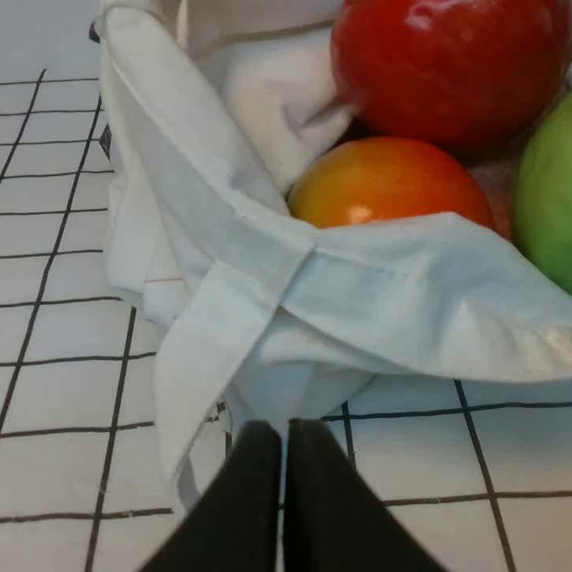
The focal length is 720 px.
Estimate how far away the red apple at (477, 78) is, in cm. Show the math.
Real size: about 7.4 cm
Endpoints: (334, 78), (565, 78)
Size in the image = 565 - 334 = 231 px
Depth = focal length * real size / size in the image = 720 * 7.4 / 231 = 23.1 cm
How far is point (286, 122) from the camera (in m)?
0.250
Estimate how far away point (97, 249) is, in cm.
37.3
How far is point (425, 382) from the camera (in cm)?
29.6
